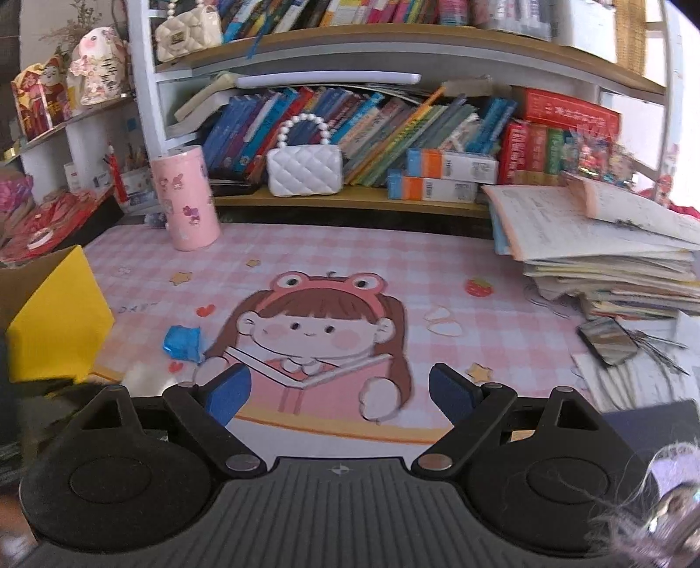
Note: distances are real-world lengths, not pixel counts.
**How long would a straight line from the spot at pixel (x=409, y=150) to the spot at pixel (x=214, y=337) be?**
~405 millimetres

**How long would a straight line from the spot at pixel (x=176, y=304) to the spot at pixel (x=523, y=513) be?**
~421 millimetres

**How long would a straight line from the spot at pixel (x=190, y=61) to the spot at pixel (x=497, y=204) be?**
~548 millimetres

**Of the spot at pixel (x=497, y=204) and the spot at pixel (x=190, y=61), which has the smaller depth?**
the spot at pixel (x=497, y=204)

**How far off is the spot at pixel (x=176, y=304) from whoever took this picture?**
The spot at pixel (x=176, y=304) sits about 385 millimetres away.

